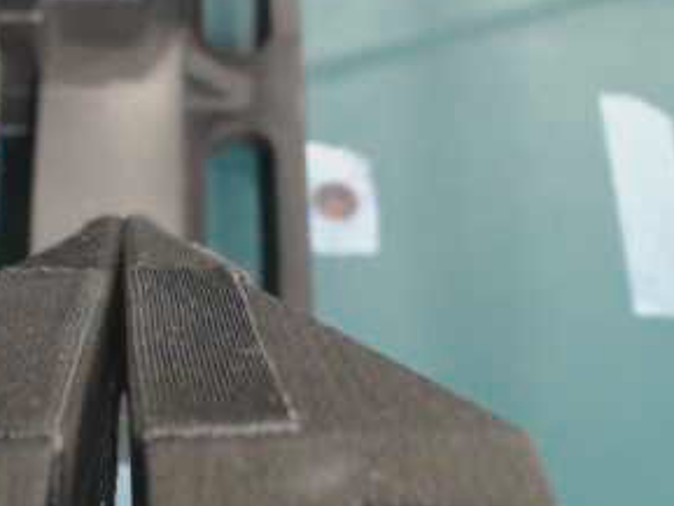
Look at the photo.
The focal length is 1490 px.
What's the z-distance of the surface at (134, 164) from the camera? 0.333 m
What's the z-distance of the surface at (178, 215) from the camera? 0.330 m
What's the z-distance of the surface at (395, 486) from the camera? 0.085 m
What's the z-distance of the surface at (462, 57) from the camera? 0.391 m
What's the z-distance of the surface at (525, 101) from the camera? 0.387 m
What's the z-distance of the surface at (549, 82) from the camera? 0.391 m
